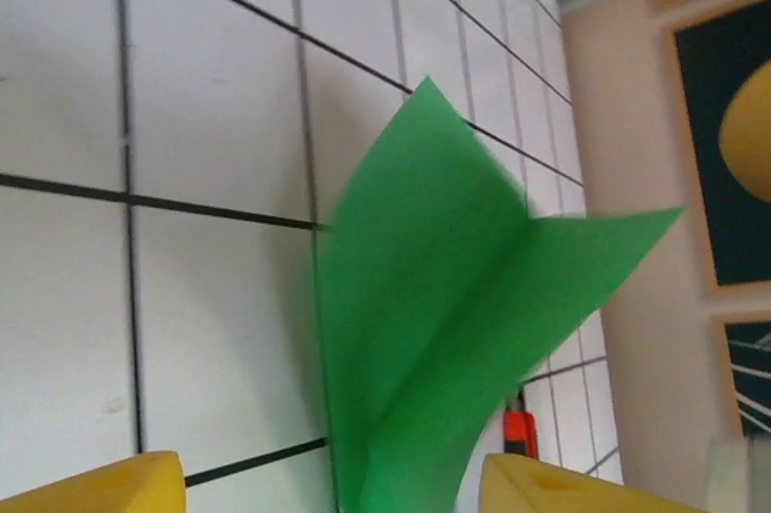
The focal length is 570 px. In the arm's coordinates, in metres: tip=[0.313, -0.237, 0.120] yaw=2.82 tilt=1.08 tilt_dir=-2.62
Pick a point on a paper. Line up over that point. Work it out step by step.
Paper: at (449, 291)
Spot straight below the gripper: (27, 456)
Error right in the image ~ 0.160 m
Error up in the image ~ 0.068 m
Image right, in the arm's axes = (cos(yaw), sin(yaw)) = (cos(2.82), sin(2.82)) = (-0.949, 0.316)
Image up, in the arm's axes = (-sin(yaw), cos(yaw)) = (-0.316, -0.949)
Move = error right * image right + error up * image up = 0.160 * (-0.949, 0.316) + 0.068 * (-0.316, -0.949) = (-0.173, -0.014) m
Goal = tip + move = (0.313, -0.237) + (-0.173, -0.014) = (0.140, -0.251) m
Distance to move = sqrt((-0.173)**2 + (-0.014)**2) = 0.174 m
Lined up to begin with (within 0.02 m)? 0.174 >= 0.02, so no
